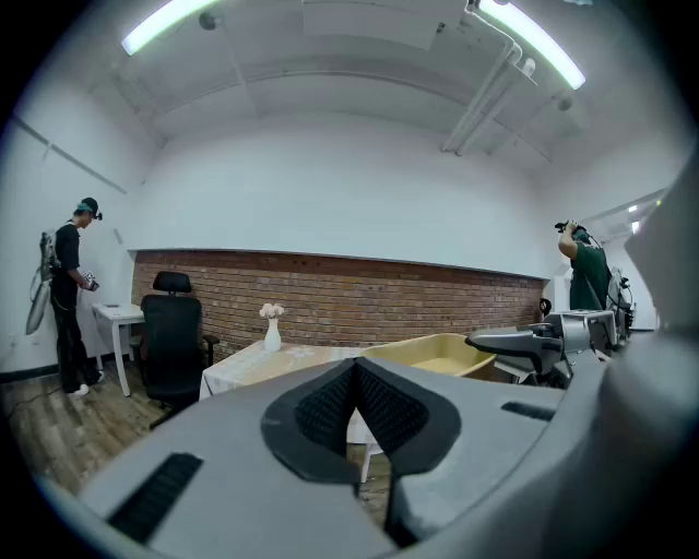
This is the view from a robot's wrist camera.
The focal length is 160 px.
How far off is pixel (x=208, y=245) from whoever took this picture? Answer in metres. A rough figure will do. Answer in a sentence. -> It's about 1.2m away.
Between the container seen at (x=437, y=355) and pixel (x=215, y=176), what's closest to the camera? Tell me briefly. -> the container seen at (x=437, y=355)
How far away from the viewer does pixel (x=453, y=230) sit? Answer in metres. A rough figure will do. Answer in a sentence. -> The camera is 1.4m from pixel (x=453, y=230).
